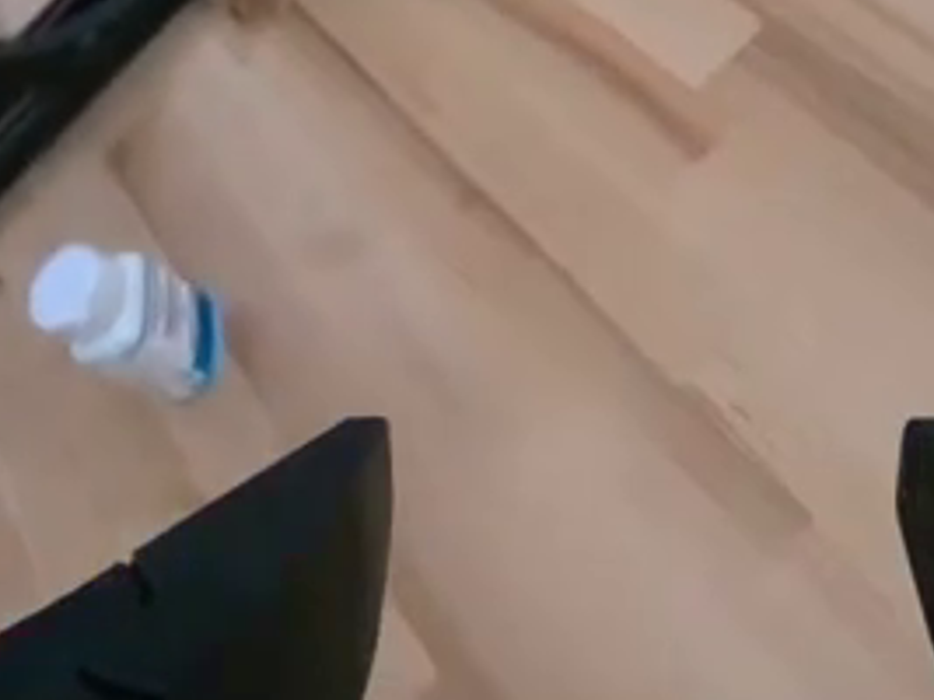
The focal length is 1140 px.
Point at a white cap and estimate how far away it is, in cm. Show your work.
Position in the image: (64, 281)
Edge pixels: (52, 334), (77, 247)
Span in pixels = sqrt((77 - 52)^2 + (334 - 247)^2) = 91 px
Actual span: about 3.8 cm
Depth = focal length * actual span / span in pixels = 1140 * 3.8 / 91 = 47.6 cm
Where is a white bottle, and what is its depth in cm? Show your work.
Position in the image: (134, 323)
Edge pixels: (33, 280), (220, 349)
Span in pixels = sqrt((220 - 33)^2 + (349 - 280)^2) = 199 px
Actual span: about 8.7 cm
Depth = focal length * actual span / span in pixels = 1140 * 8.7 / 199 = 49.8 cm
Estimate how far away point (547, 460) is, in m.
0.44
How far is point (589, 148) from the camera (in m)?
0.49
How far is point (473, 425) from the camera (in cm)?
46.3
